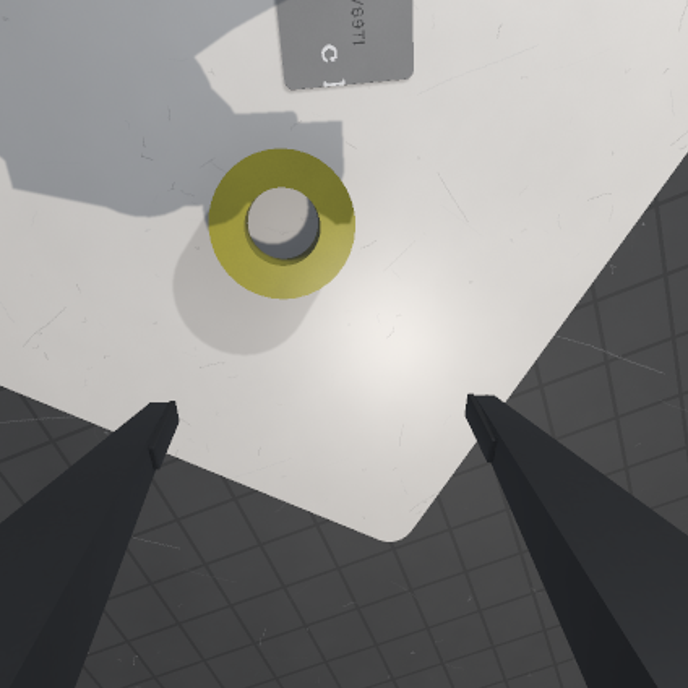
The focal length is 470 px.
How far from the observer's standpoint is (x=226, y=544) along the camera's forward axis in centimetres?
27.0

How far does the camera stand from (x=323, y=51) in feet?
0.628

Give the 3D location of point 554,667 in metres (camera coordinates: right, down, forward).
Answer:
(0.145, 0.224, 0.334)

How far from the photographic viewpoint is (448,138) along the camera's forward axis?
209mm

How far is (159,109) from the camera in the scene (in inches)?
7.55

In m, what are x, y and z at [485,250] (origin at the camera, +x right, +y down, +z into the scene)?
(0.067, -0.045, 0.228)

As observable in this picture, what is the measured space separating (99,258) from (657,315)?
276 mm

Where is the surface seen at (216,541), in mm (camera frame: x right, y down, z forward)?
(-74, 115, 269)

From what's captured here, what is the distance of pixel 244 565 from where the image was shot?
0.277m

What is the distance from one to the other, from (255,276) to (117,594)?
21.8 cm

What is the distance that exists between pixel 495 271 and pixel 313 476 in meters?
0.144

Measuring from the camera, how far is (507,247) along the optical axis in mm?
229

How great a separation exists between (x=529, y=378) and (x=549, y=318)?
3.3 cm

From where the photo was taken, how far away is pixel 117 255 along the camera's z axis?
0.209 meters

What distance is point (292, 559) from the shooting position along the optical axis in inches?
10.97

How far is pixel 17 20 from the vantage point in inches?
6.91
